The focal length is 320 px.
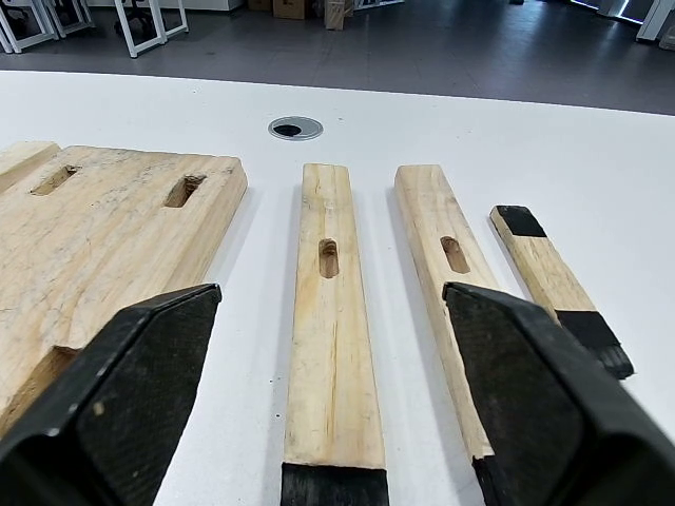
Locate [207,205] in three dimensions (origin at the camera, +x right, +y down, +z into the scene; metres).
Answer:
(-0.081, -0.043, 0.203)

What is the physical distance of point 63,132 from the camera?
31.8 centimetres

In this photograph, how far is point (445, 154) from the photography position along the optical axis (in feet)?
1.047

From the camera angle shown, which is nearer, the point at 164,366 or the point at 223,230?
the point at 164,366

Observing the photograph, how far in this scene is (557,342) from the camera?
6.0cm

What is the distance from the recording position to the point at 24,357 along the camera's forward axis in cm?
12.7

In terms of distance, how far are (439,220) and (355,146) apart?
0.158 meters

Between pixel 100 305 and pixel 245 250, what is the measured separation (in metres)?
0.086

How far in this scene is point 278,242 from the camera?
219 mm

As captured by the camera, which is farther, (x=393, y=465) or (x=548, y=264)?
(x=548, y=264)

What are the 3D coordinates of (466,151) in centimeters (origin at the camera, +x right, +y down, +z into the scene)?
(13.3, -12.2, 32.4)

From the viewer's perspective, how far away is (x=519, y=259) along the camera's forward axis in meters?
0.206

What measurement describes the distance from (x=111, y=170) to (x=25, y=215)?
6.0 centimetres

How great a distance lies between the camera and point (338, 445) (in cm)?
11.4

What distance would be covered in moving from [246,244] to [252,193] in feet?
0.201

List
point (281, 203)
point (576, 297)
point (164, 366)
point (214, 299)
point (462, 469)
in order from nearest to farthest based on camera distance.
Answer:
1. point (164, 366)
2. point (214, 299)
3. point (462, 469)
4. point (576, 297)
5. point (281, 203)

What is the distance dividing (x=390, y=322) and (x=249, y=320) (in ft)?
0.256

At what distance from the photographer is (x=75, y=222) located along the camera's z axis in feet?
0.610

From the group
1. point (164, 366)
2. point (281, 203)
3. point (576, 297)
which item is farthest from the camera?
point (281, 203)

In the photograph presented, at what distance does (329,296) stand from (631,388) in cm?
15.6

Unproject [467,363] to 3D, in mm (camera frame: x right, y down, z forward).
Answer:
(35, 24, 86)

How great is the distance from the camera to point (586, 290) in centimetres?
20.0

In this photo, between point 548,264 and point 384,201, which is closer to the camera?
point 548,264
